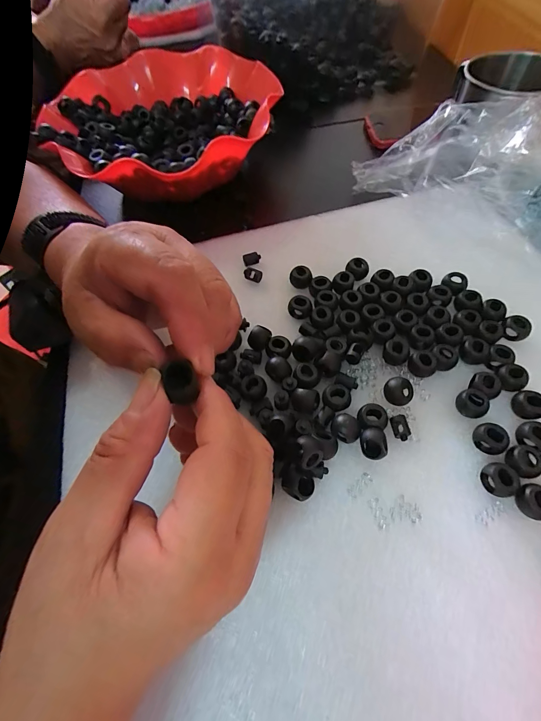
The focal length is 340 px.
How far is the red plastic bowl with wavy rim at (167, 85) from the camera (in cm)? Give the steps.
Endpoints: (38, 114), (283, 95)
True size ≈ 25.1 cm
Apparent size = √((283 − 38)² + (114 − 95)²) = 246 px
Distance = focal length × true size / apparent size = 340 × 25.1 / 246 = 34.7 cm
